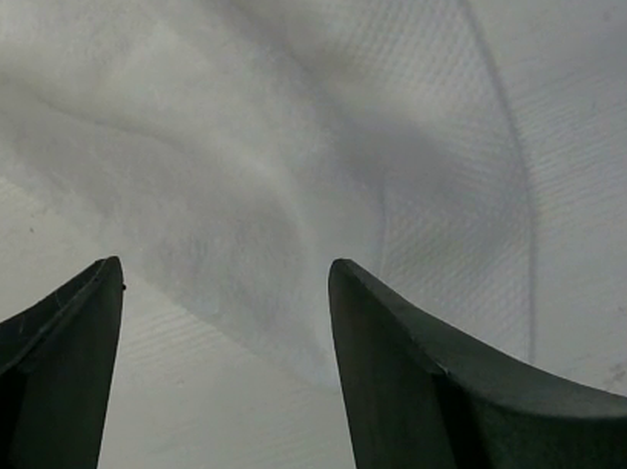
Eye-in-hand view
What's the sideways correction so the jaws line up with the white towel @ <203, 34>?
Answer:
1.1 centimeters to the left
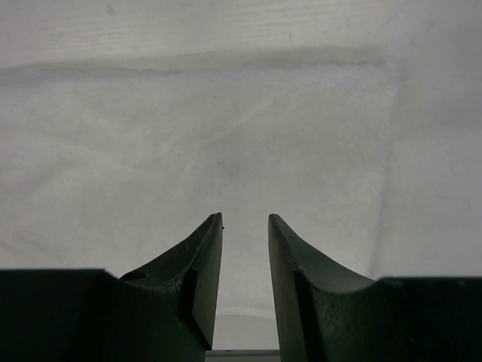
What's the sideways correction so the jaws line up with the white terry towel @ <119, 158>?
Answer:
10.1 centimeters to the left
